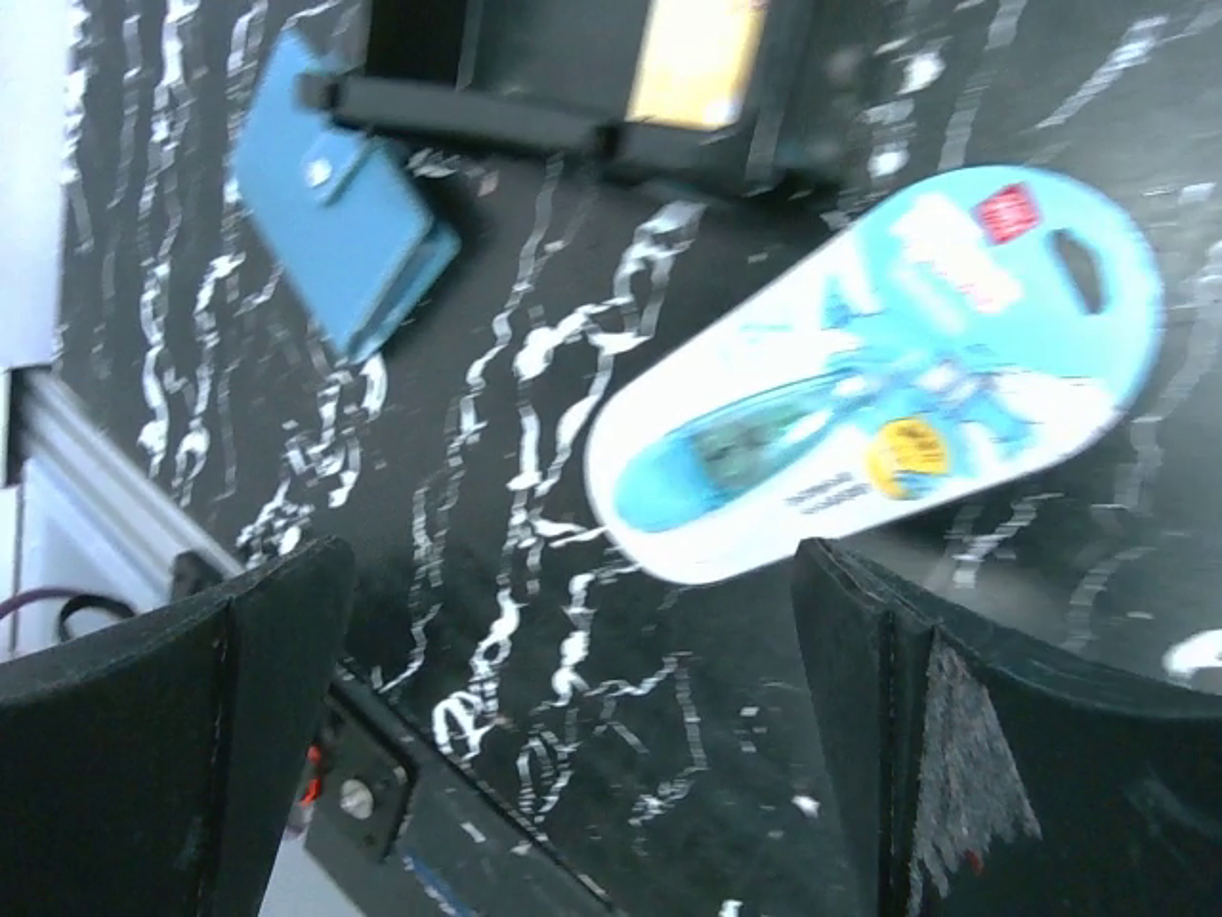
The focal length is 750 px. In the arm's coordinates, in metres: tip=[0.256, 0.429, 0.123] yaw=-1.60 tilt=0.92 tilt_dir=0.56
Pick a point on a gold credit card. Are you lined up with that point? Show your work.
Gold credit card: pixel (701, 42)
Where the gripper would land if it went straight down: (757, 485)
Error right in the image ≈ -0.016 m
Error up in the image ≈ 0.122 m
Image right, in the arm's axes = (cos(yaw), sin(yaw)) = (cos(-1.60), sin(-1.60)) = (-0.029, -1.000)
Image up, in the arm's axes = (-sin(yaw), cos(yaw)) = (1.000, -0.029)
Move = error right × image right + error up × image up = -0.016 × (-0.029, -1.000) + 0.122 × (1.000, -0.029) = (0.122, 0.012) m
New position = tip + move = (0.256, 0.429) + (0.122, 0.012) = (0.378, 0.441) m
Distance to move = √(0.122² + 0.012²) = 0.123 m
Lined up (within 0.02 m)? 0.123 ≥ 0.02, so no
